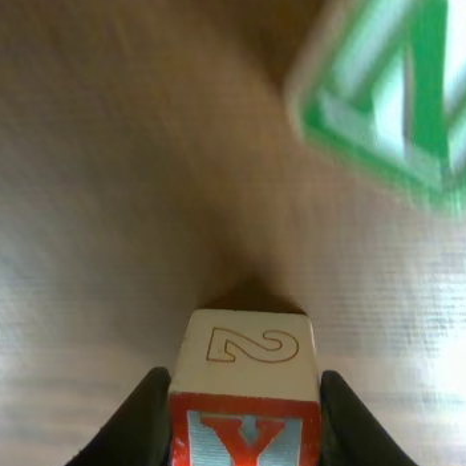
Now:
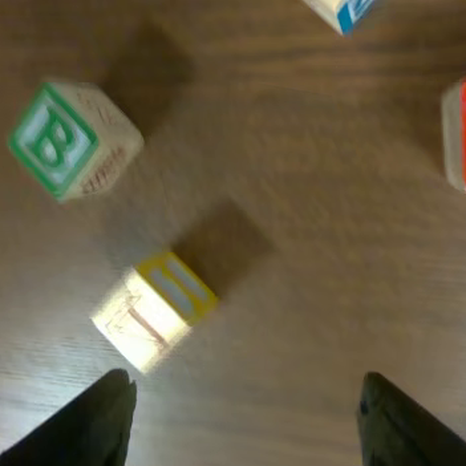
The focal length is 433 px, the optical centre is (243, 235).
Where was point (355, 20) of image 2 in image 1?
out of view
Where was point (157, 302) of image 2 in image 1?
out of view
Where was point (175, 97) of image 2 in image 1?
out of view
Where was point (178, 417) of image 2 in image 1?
out of view
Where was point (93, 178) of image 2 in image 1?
out of view
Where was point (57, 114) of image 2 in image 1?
out of view
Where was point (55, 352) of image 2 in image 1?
out of view
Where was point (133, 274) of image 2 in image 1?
out of view
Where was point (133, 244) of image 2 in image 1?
out of view
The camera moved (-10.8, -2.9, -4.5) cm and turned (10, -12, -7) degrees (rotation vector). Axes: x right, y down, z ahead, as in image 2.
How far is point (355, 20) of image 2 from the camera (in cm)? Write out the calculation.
Same point in image 1: out of view, so can't triangulate
Depth by eye ≈ 14.3 cm
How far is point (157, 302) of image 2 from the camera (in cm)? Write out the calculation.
Same point in image 1: out of view, so can't triangulate
Depth by eye ≈ 15.3 cm
